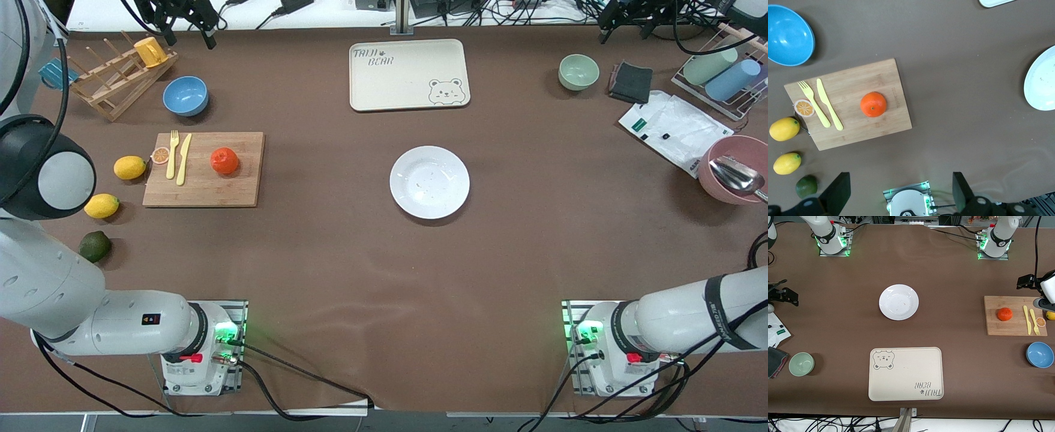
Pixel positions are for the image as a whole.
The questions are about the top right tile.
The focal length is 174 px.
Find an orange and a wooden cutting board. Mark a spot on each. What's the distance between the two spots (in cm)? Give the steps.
Orange: at (873, 104), depth ≈ 49.2 cm
Wooden cutting board: at (880, 76), depth ≈ 51.7 cm
Offset across the image ≈ 8.3 cm
Depth offset = 51.7 - 49.2 = 2.5 cm
Total distance = √(offset across the image² + depth offset²) = √(8.3² + 2.5²) = 8.7 cm
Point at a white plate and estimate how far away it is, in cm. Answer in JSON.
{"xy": [1041, 80], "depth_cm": 58.7}
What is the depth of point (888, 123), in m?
0.581
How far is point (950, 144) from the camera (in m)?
0.653
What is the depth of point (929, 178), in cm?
70.8
